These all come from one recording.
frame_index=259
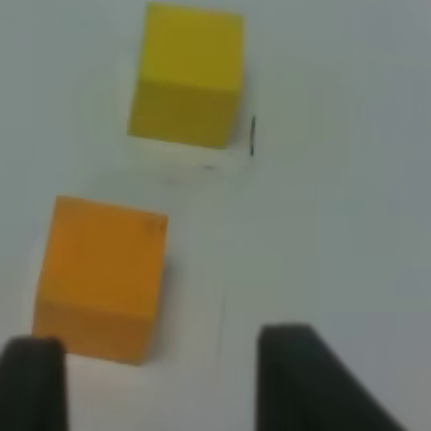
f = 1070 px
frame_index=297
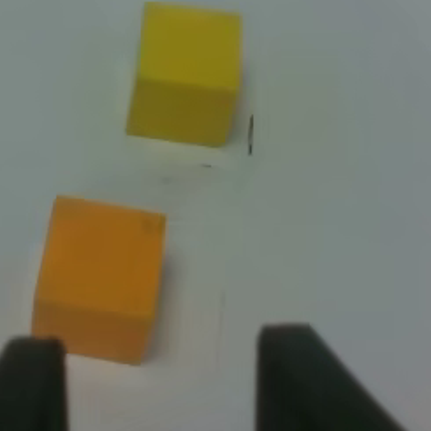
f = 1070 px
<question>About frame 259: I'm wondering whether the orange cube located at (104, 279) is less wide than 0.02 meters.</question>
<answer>no</answer>
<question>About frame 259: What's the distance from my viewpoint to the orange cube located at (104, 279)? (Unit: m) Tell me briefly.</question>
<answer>Somewhere near 0.354 meters.</answer>
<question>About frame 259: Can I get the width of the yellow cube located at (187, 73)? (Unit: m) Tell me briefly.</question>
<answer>0.041 meters wide.</answer>
